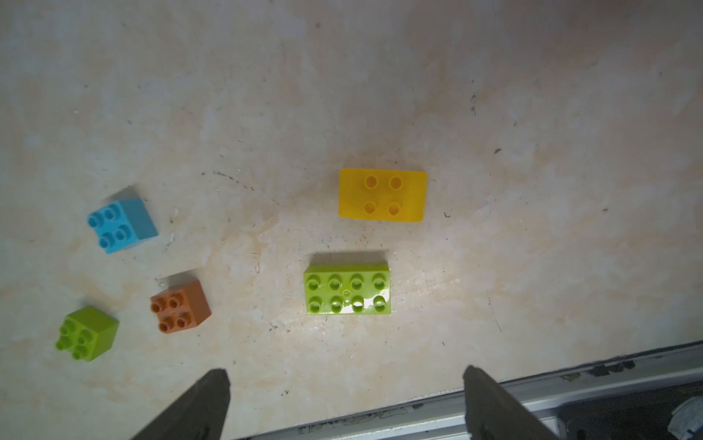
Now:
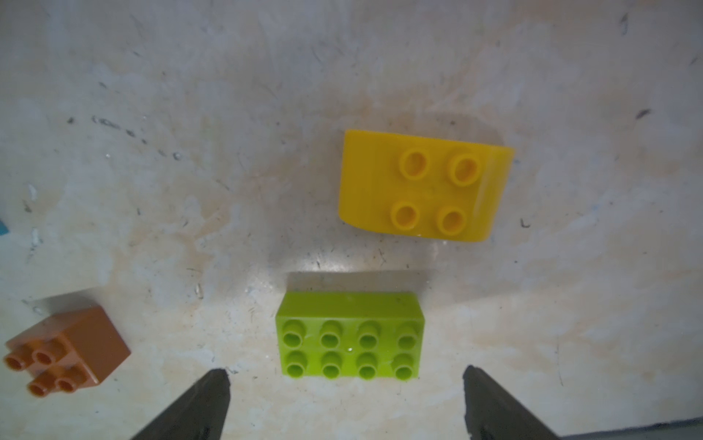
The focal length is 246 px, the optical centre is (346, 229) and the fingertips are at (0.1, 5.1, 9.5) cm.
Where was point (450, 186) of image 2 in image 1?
[390, 191]
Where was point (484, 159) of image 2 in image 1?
[405, 177]
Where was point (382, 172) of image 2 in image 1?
[356, 187]
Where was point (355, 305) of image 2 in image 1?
[349, 267]
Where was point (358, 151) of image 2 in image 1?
[345, 178]
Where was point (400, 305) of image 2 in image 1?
[376, 267]
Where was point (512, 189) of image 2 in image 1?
[434, 195]
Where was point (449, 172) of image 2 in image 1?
[388, 184]
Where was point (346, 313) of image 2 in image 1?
[343, 270]
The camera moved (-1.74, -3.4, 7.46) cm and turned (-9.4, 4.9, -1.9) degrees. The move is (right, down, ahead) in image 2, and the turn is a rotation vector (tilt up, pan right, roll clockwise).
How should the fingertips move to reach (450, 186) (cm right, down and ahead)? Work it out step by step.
Same point in image 1: (390, 191)
Lens distortion: small
Without the rotation = (390, 191) rotated by (9.4, -4.9, 1.9) degrees = (372, 150)
Shift in x = 372 − 450 = -78 px
Pixels from centre = 372 − 346 = 26 px
Depth = (focal length × move right − pixels from centre × move ahead) / shift = (246 × (-1.74) − 26 × 7.46) / (-78) = (-428.04 − 193.96) / (-78) = -622 / (-78) = 8.0 cm
Right of the camera = (x − centre x) × depth / focal length = (450 − 346) × 8.0 / 246 = 3.4 cm
Down from the camera = (y − centre y) × depth / focal length = (186 − 229) × 8.0 / 246 = -1.4 cm
From the fingertips = (right, down, depth) − fingertips = (3.4, -1.4, 8.0) − (0.1, 5.1, 9.5) = (3.3, -6.5, -1.5) cm
Would the fingertips close on that exact spot? no
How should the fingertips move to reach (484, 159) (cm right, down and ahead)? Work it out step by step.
Same point in image 1: (405, 177)
Lens distortion: small
Without the rotation = (405, 177) rotated by (9.4, -4.9, 1.9) degrees = (388, 136)
Shift in x = 388 − 484 = -96 px
Pixels from centre = 388 − 346 = 42 px
Depth = (focal length × move right − pixels from centre × move ahead) / shift = (246 × (-1.74) − 42 × 7.46) / (-96) = (-428.04 − 313.32) / (-96) = -741.36 / (-96) = 7.7 cm
Right of the camera = (x − centre x) × depth / focal length = (484 − 346) × 7.7 / 246 = 4.3 cm
Down from the camera = (y − centre y) × depth / focal length = (159 − 229) × 7.7 / 246 = -2.2 cm
From the fingertips = (right, down, depth) − fingertips = (4.3, -2.2, 7.7) − (0.1, 5.1, 9.5) = (4.2, -7.3, -1.8) cm
Would the fingertips close on that exact spot? no
